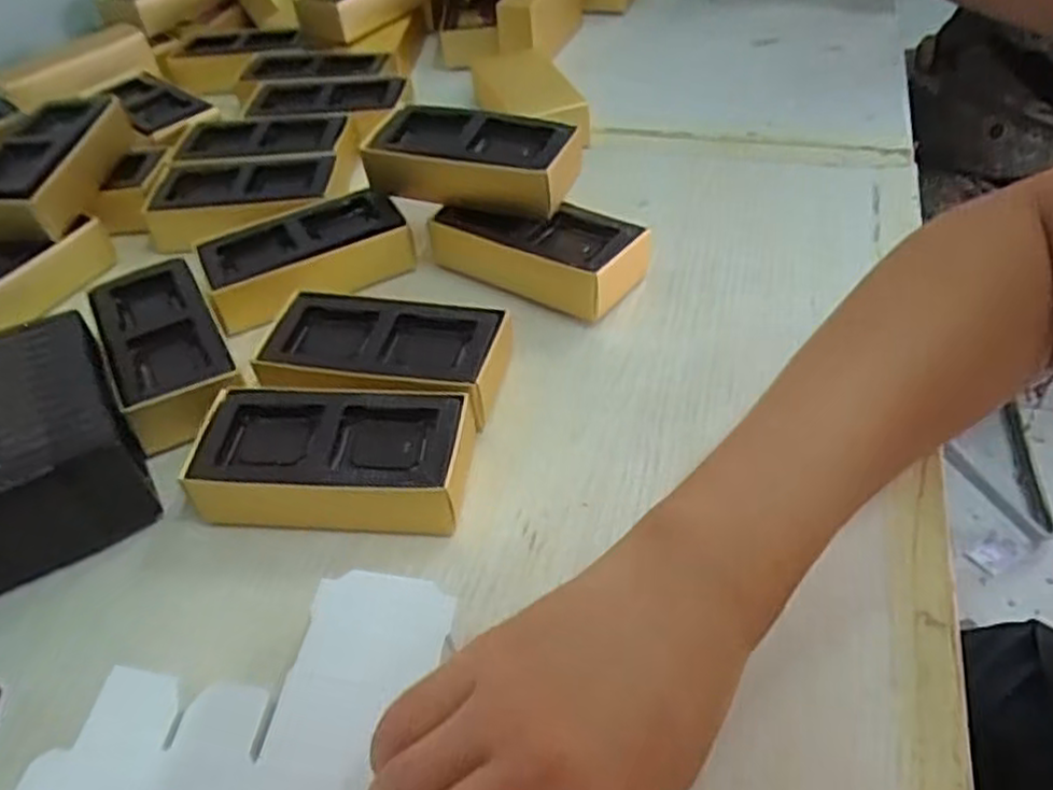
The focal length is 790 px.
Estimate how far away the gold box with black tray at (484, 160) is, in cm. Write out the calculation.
Endpoints: (363, 143), (579, 173)
Actual span ≈ 12.6 cm
Span in pixels = √((579 - 363)² + (173 - 143)²) = 218 px
Distance from the camera = focal length · actual span / span in pixels = 790 · 12.6 / 218 = 45.7 cm
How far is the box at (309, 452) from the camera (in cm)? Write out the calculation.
Endpoints: (189, 454), (471, 465)
Actual span ≈ 12.4 cm
Span in pixels = √((471 - 189)² + (465 - 454)²) = 282 px
Distance from the camera = focal length · actual span / span in pixels = 790 · 12.4 / 282 = 34.7 cm
